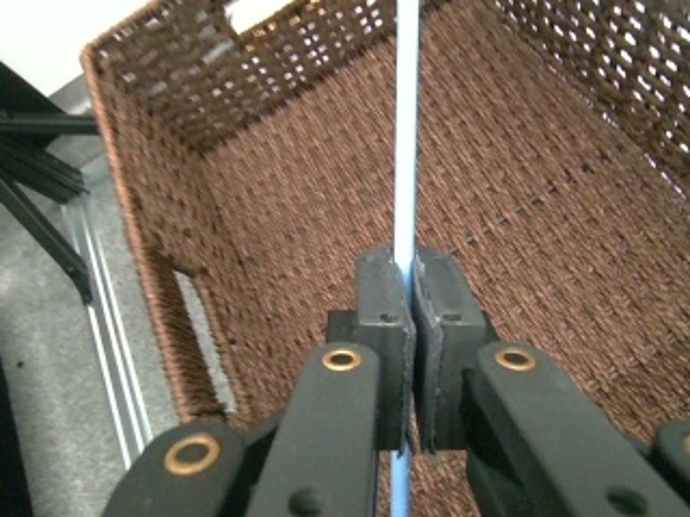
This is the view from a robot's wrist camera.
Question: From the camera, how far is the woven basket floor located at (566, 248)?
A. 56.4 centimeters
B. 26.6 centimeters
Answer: B.

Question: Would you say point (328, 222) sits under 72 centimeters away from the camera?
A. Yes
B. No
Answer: A.

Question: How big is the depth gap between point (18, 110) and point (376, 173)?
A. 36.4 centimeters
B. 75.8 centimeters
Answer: B.

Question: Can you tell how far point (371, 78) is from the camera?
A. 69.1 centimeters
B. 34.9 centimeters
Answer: B.

